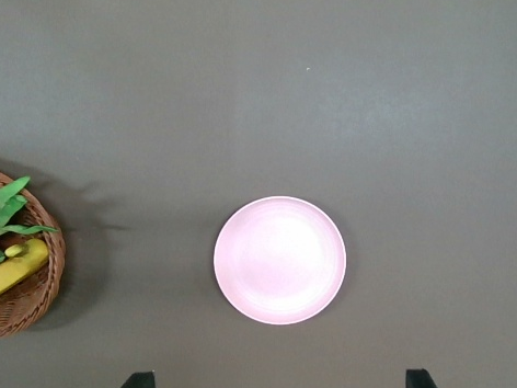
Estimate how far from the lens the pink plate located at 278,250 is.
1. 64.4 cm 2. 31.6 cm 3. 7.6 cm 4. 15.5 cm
1.
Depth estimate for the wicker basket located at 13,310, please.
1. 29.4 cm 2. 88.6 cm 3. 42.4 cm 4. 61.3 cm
4.
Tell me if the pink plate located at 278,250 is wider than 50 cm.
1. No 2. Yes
1.
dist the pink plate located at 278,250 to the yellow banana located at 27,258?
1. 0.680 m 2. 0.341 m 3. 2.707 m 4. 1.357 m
2.
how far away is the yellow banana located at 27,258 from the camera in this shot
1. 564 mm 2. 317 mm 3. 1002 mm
1.
